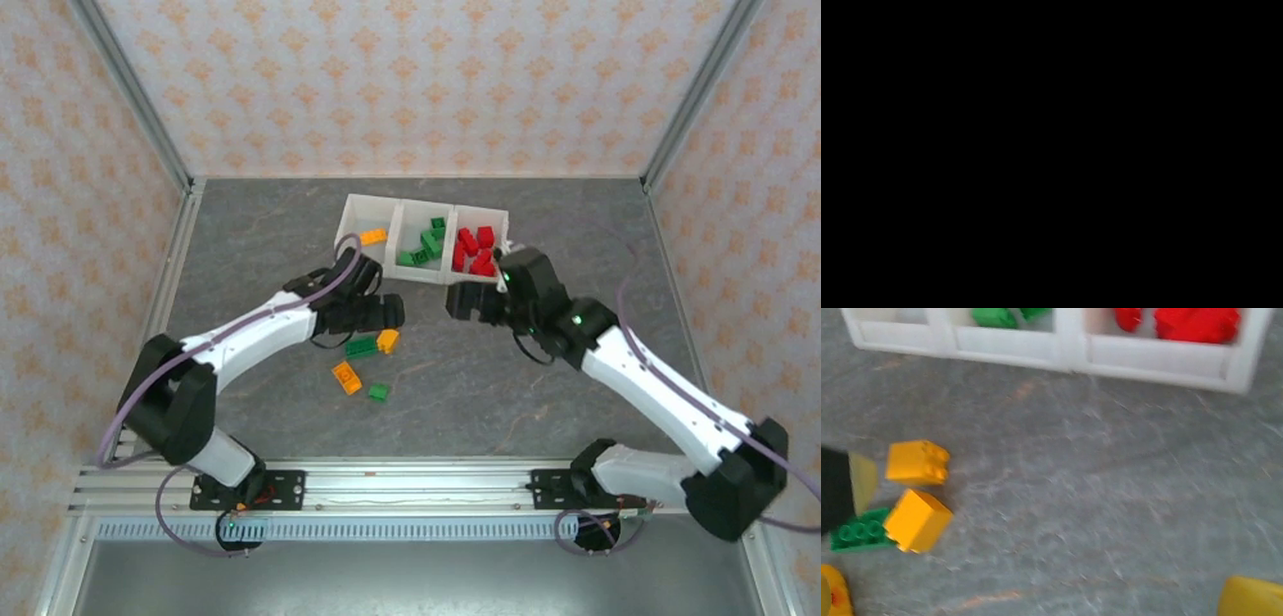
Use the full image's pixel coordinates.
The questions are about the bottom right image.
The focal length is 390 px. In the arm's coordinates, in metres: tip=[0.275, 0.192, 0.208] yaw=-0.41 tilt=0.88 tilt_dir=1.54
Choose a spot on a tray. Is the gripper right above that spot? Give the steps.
Tray: pixel (1159, 366)
Going straight down, the gripper lands at: (1141, 589)
Error right in the image ~ 0.031 m
Error up in the image ~ 0.141 m
Image right, in the arm's axes = (cos(yaw), sin(yaw)) = (cos(-0.41), sin(-0.41)) = (0.917, -0.399)
Image up, in the arm's axes = (-sin(yaw), cos(yaw)) = (0.399, 0.917)
Move = error right * image right + error up * image up = 0.031 * (0.917, -0.399) + 0.141 * (0.399, 0.917) = (0.085, 0.117) m
New position = tip + move = (0.275, 0.192) + (0.085, 0.117) = (0.360, 0.309) m
Length of the move = sqrt(0.085**2 + 0.117**2) = 0.145 m
Lined up (within 0.02 m)? 0.145 >= 0.02, so no
